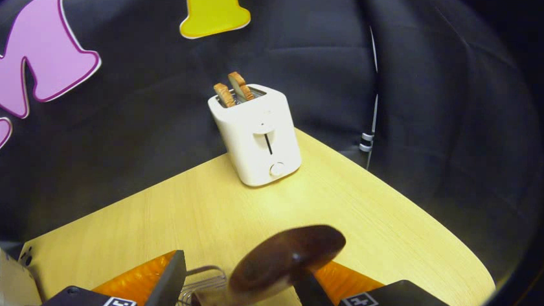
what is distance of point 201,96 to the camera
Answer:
approx. 420 millimeters
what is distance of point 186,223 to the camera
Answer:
approx. 334 millimeters
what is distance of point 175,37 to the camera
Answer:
approx. 309 millimeters
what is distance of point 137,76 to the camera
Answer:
approx. 309 millimeters
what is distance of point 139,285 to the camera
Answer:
approx. 73 millimeters
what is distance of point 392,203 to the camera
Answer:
approx. 278 millimeters
